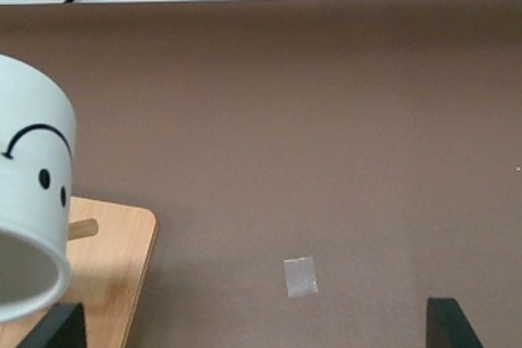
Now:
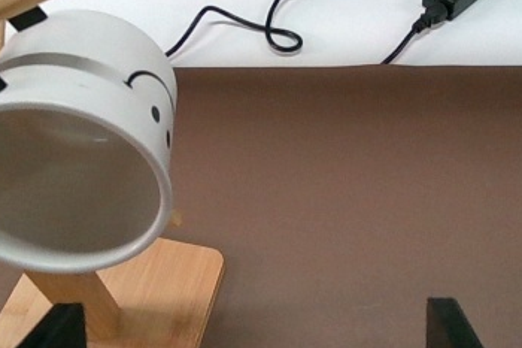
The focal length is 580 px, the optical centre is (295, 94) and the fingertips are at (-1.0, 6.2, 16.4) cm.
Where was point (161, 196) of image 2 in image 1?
[58, 267]
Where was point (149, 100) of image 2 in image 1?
[35, 165]
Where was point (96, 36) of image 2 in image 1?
out of view
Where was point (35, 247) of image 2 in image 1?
out of view
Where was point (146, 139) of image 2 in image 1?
[32, 221]
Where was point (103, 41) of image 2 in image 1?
out of view
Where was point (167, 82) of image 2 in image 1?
[61, 125]
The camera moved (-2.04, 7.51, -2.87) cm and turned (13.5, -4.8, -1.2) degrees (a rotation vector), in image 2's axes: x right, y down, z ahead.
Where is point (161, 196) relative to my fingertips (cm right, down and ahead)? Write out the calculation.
In image 1: (58, 267)
Lens distortion: small
Corrected for the turn = (58, 267) rotated by (-13.5, 4.8, 1.2) degrees = (87, 416)
Parallax in y = 416 − 196 = 220 px
Pixels from centre = 416 − 94 = 322 px
Depth = (focal length × move down − pixels from centre × move ahead) / parallax = (580 × 7.51 − 322 × (-2.87)) / 220 = (4355.8 − (-924.14)) / 220 = 5279.94 / 220 = 24.0 cm
Right of the camera = (x − centre x) × depth / focal length = (161 − 295) × 24.0 / 580 = -5.5 cm
Down from the camera = (y − centre y) × depth / focal length = (196 − 94) × 24.0 / 580 = 4.2 cm
Offset = (right, down, depth) − fingertips = (-5.5, 4.2, 24.0) − (-1.0, 6.2, 16.4) = (-4.5, -2.0, 7.6) cm
Between the fingers? no
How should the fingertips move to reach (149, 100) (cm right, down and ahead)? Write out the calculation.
In image 1: (35, 165)
Lens distortion: small
Corrected for the turn = (35, 165) rotated by (-13.5, 4.8, 1.2) degrees = (76, 300)
Parallax in y = 300 − 100 = 200 px
Pixels from centre = 300 − 94 = 206 px
Depth = (focal length × move down − pixels from centre × move ahead) / parallax = (580 × 7.51 − 206 × (-2.87)) / 200 = (4355.8 − (-591.22)) / 200 = 4947.02 / 200 = 24.7 cm
Right of the camera = (x − centre x) × depth / focal length = (149 − 295) × 24.7 / 580 = -6.2 cm
Down from the camera = (y − centre y) × depth / focal length = (100 − 94) × 24.7 / 580 = 0.3 cm
Offset = (right, down, depth) − fingertips = (-6.2, 0.3, 24.7) − (-1.0, 6.2, 16.4) = (-5.2, -5.9, 8.3) cm
Between the fingers? no
